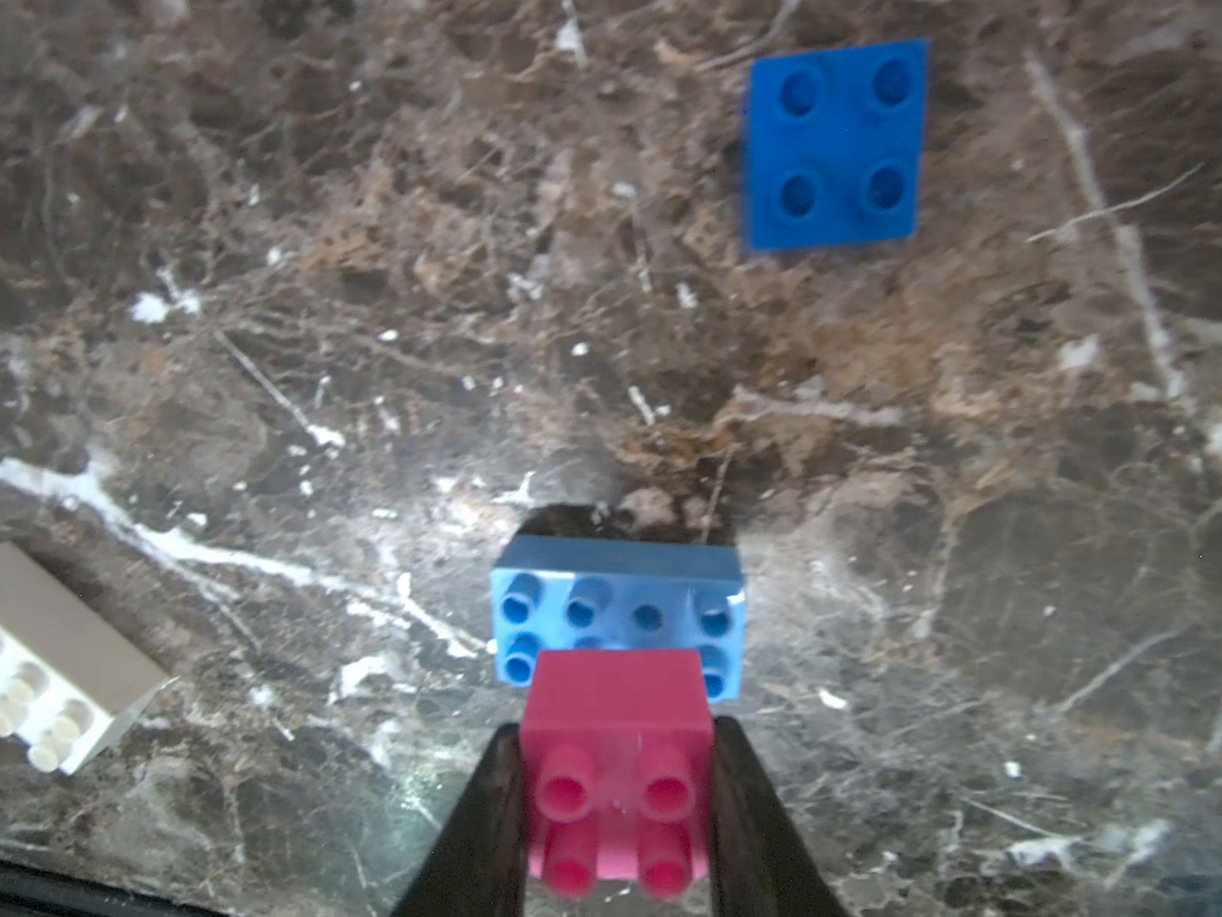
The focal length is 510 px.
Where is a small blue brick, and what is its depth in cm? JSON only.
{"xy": [837, 106], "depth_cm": 9.6}
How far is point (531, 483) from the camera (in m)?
0.143
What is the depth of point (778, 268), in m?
0.123
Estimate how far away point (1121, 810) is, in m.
0.152
